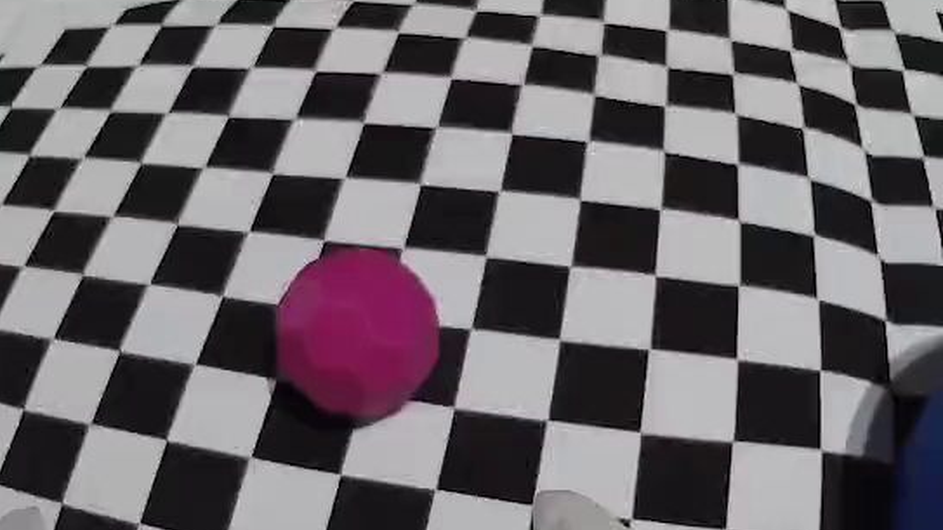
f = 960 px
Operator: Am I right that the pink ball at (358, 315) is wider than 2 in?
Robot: no
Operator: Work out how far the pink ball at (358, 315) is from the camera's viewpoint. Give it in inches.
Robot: 7.1
